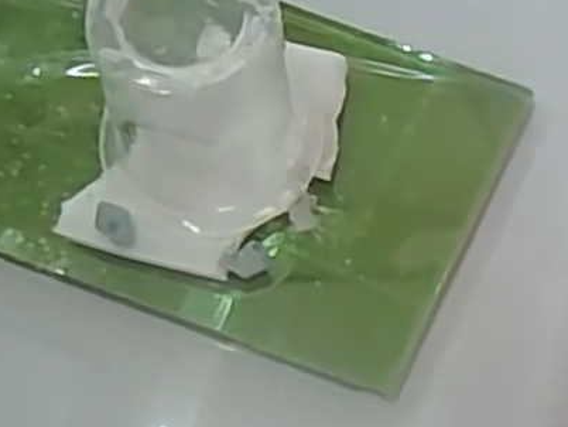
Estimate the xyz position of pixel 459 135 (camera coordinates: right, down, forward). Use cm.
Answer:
(3.2, -1.4, 17.1)

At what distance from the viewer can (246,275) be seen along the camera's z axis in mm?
160

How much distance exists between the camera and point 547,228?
0.17 m

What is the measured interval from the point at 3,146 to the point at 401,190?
71 millimetres

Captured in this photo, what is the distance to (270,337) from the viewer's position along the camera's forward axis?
158mm

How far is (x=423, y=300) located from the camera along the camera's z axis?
159mm

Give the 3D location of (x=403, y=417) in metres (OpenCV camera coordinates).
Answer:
(0.019, 0.033, 0.153)

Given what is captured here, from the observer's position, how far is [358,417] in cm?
15.4

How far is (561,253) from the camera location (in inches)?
6.49

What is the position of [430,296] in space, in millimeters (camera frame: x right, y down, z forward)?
(25, 14, 159)

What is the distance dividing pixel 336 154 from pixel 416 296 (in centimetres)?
2.9

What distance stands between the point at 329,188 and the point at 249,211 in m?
0.01

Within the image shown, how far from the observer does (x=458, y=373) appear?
15.5cm

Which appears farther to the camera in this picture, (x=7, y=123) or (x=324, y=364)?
(x=7, y=123)

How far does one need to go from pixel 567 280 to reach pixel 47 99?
9.9cm

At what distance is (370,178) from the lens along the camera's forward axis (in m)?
0.17

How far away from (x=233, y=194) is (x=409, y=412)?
1.85 inches

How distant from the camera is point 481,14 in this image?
0.19 metres

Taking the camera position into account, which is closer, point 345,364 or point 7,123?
point 345,364

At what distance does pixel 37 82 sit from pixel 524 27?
3.67 inches
